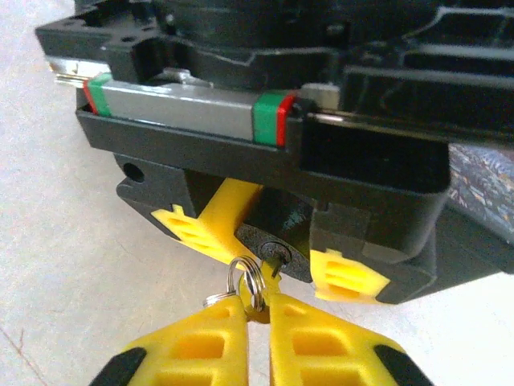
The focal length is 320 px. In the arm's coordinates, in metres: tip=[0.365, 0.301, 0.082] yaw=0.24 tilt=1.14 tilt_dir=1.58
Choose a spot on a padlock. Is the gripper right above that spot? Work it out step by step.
Padlock: pixel (280, 227)
Going straight down, the gripper lands at: (258, 313)
Error right in the picture ≈ 0.001 m
Error up in the picture ≈ 0.022 m
Picture right, in the arm's axes = (cos(yaw), sin(yaw)) = (cos(0.24), sin(0.24)) = (0.971, 0.238)
Picture up, in the arm's axes = (-sin(yaw), cos(yaw)) = (-0.238, 0.971)
Move = error right × picture right + error up × picture up = 0.001 × (0.971, 0.238) + 0.022 × (-0.238, 0.971) = (-0.004, 0.022) m
Goal = tip + move = (0.365, 0.301) + (-0.004, 0.022) = (0.361, 0.323) m
Length of the move = √((-0.004)² + 0.022²) = 0.022 m
Lined up (within 0.02 m)? 0.022 ≥ 0.02, so no
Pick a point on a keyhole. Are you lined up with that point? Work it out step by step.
Keyhole: pixel (278, 253)
Going straight down, the gripper lands at: (258, 313)
Error right in the picture ≈ 0.003 m
Error up in the picture ≈ 0.017 m
Picture right, in the arm's axes = (cos(yaw), sin(yaw)) = (cos(0.24), sin(0.24)) = (0.971, 0.238)
Picture up, in the arm's axes = (-sin(yaw), cos(yaw)) = (-0.238, 0.971)
Move = error right × picture right + error up × picture up = 0.003 × (0.971, 0.238) + 0.017 × (-0.238, 0.971) = (-0.001, 0.017) m
Goal = tip + move = (0.365, 0.301) + (-0.001, 0.017) = (0.364, 0.318) m
Length of the move = √((-0.001)² + 0.017²) = 0.017 m
Lined up (within 0.02 m)? 0.017 < 0.02, so yes
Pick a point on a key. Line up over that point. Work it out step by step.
Key: pixel (273, 270)
Going straight down, the gripper lands at: (258, 313)
Error right in the picture ≈ 0.004 m
Error up in the picture ≈ 0.013 m
Picture right, in the arm's axes = (cos(yaw), sin(yaw)) = (cos(0.24), sin(0.24)) = (0.971, 0.238)
Picture up, in the arm's axes = (-sin(yaw), cos(yaw)) = (-0.238, 0.971)
Move = error right × picture right + error up × picture up = 0.004 × (0.971, 0.238) + 0.013 × (-0.238, 0.971) = (0.001, 0.014) m
Goal = tip + move = (0.365, 0.301) + (0.001, 0.014) = (0.366, 0.315) m
Length of the move = √(0.001² + 0.014²) = 0.014 m
Lined up before the move (within 0.02 m)? 0.014 < 0.02, so yes
